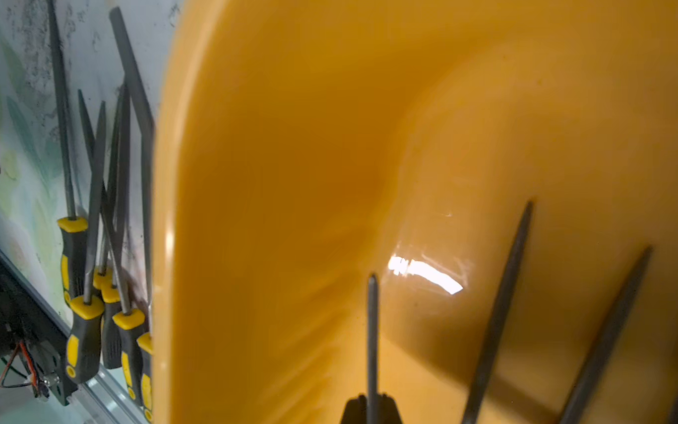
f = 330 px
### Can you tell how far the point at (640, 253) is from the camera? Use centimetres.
Approximately 6.8cm.

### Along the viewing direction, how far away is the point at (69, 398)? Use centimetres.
Approximately 31.7cm.

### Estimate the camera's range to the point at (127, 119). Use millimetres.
Approximately 176mm.

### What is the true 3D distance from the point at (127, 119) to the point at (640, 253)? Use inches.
Approximately 8.2in.

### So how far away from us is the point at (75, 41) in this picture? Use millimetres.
Approximately 187mm.

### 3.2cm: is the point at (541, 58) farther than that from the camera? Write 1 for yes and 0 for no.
1

